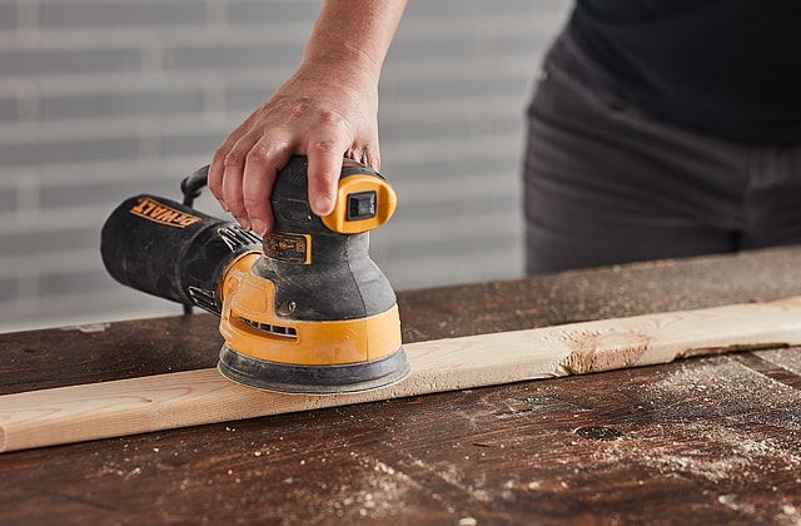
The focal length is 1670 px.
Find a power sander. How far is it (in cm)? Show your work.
Position in the image: (274, 279)
Edge pixels: (109, 219), (399, 327)
Size in the image = sqrt((399 - 109)^2 + (327 - 219)^2) = 309 px
Actual size: about 20.5 cm
Depth = focal length * actual size / size in the image = 1670 * 20.5 / 309 = 110.8 cm
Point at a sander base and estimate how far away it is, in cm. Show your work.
Position in the image: (313, 375)
Edge pixels: (220, 372), (406, 375)
Size in the image = sqrt((406 - 220)^2 + (375 - 372)^2) = 186 px
Actual size: about 12.3 cm
Depth = focal length * actual size / size in the image = 1670 * 12.3 / 186 = 110.4 cm
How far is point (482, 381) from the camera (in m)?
1.169
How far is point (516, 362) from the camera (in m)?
1.180
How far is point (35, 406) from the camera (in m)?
1.070
